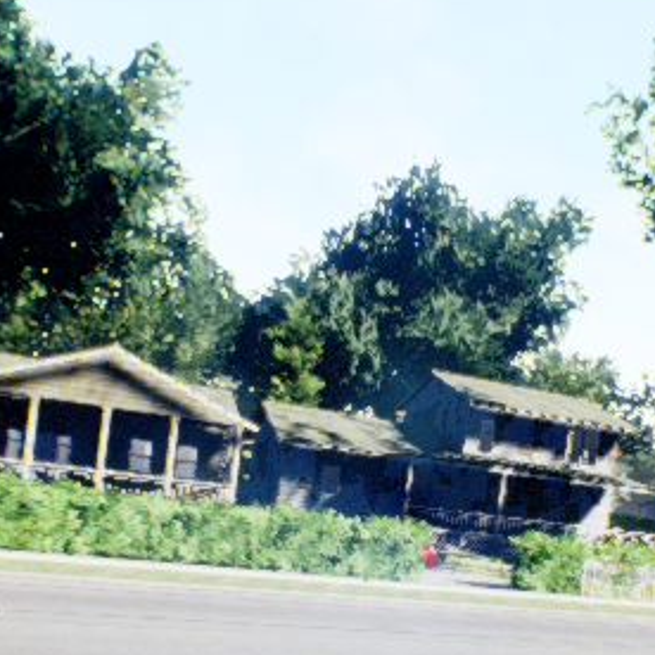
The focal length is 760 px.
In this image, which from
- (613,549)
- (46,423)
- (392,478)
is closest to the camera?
(613,549)

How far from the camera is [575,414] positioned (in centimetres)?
4388

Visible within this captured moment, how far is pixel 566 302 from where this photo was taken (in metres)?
59.6

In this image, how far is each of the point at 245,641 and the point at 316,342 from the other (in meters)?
45.1

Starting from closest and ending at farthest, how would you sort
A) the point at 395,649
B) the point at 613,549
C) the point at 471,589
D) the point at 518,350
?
the point at 395,649, the point at 471,589, the point at 613,549, the point at 518,350

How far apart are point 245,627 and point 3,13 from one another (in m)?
54.7

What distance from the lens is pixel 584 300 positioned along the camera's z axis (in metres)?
58.5

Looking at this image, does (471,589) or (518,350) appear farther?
(518,350)

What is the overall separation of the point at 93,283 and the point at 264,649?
64702 millimetres

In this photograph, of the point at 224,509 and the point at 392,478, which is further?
the point at 392,478

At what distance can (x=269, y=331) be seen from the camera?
2232 inches

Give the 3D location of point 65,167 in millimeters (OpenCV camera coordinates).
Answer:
(-18025, -10415, 59746)

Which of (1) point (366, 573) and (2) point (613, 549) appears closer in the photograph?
(1) point (366, 573)

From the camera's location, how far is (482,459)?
39.3 meters

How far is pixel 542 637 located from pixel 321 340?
44.7 m

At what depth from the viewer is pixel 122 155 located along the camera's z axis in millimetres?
59653

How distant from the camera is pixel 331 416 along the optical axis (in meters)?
44.1

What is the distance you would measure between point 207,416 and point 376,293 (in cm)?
3474

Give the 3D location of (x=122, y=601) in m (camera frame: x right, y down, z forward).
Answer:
(-4.01, 5.38, 14.58)

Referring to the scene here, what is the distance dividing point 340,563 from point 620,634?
8.42 metres

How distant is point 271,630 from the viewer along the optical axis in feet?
43.5

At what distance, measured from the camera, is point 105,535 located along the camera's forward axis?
19.7 meters

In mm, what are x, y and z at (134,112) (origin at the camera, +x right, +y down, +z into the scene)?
(-13878, -15009, 63348)
